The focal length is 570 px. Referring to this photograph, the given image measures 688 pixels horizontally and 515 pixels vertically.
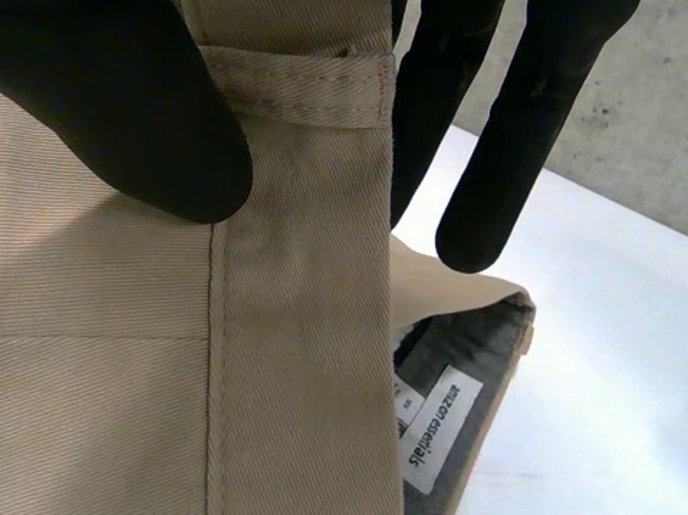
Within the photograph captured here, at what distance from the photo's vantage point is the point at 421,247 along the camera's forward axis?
35.1cm

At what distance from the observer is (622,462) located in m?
0.246

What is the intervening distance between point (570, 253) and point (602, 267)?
24 millimetres

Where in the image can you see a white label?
(433,423)

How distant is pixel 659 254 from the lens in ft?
1.669

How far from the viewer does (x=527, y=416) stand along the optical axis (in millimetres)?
249

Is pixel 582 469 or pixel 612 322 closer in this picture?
pixel 582 469

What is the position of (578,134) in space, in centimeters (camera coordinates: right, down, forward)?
(24.6, -13.1, 61.8)

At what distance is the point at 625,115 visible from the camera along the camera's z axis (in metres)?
0.592

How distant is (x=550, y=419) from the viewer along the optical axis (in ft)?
0.833

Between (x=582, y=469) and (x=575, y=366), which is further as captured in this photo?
(x=575, y=366)

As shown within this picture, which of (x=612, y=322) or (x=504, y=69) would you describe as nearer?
(x=612, y=322)

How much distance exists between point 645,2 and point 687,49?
5.9cm

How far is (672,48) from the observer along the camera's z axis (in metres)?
0.557

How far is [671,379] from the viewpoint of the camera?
0.319m

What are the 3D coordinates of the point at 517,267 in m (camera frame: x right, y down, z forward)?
(0.111, 0.006, 0.376)

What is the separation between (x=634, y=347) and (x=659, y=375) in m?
0.022

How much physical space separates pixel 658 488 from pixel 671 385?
92 millimetres

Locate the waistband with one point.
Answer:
[300,273]
